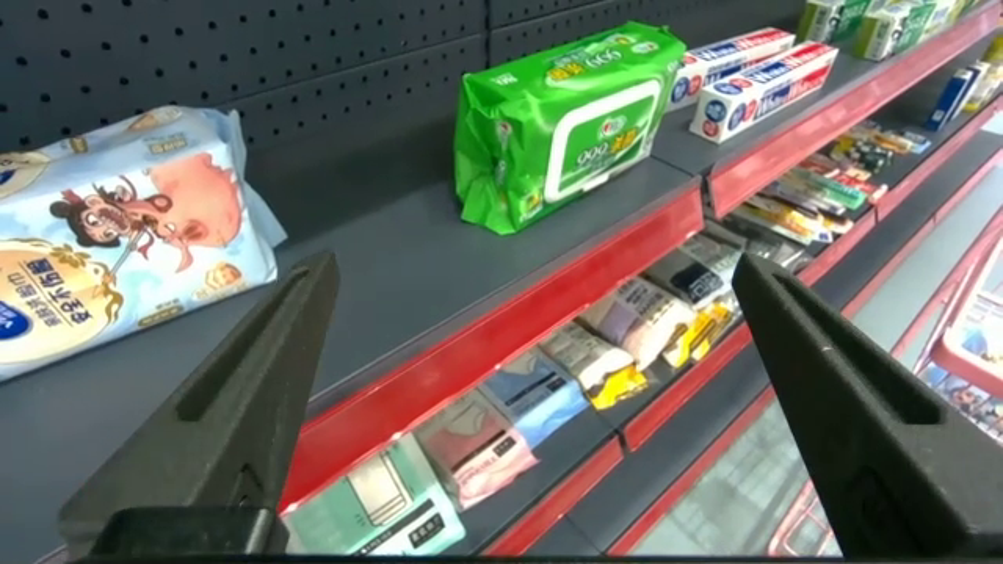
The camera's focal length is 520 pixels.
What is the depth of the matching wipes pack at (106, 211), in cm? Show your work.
True span ≈ 11.8 cm
Edges: (79, 136), (149, 324)
Apparent span = √((149 − 79)² + (324 − 136)²) = 201 px
Depth = focal length × true span ÷ apparent span = 520 × 11.8 ÷ 201 = 30.5 cm
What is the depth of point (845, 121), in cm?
60.3
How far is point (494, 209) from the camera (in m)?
0.390
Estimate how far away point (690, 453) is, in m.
1.144
